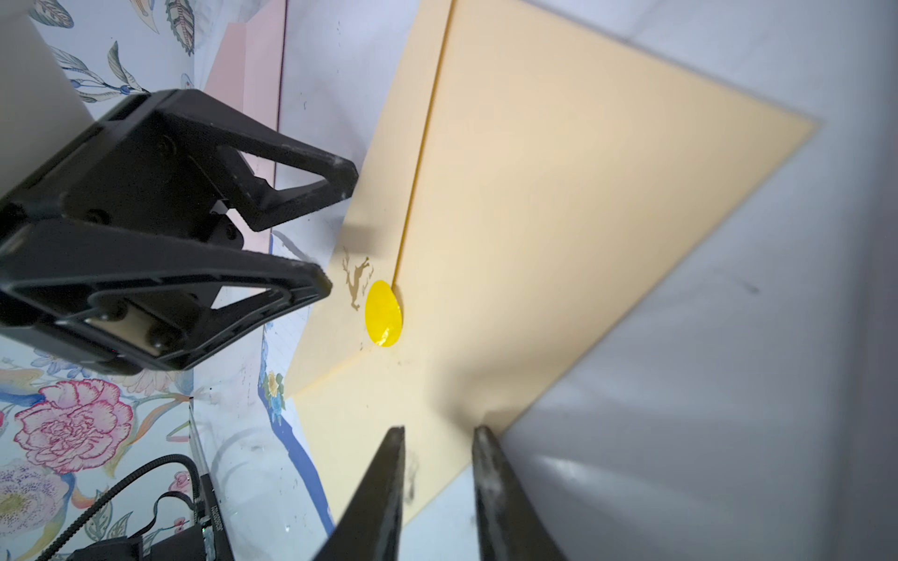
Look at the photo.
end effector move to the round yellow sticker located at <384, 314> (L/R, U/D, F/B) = 2.3 cm left, 1.5 cm up and 4.5 cm forward.
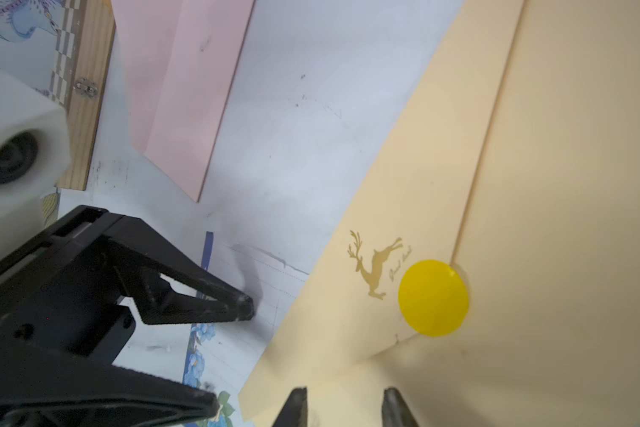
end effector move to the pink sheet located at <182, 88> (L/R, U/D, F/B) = 13.2 cm left, 9.1 cm up and 19.6 cm forward.
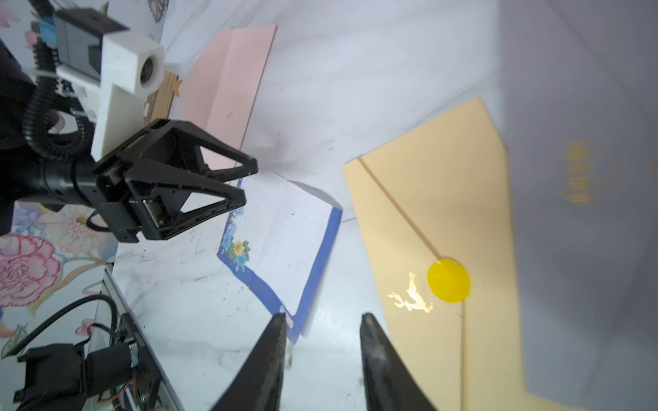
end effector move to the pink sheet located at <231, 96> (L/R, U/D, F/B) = 13.4 cm left, 6.1 cm up and 29.7 cm forward.
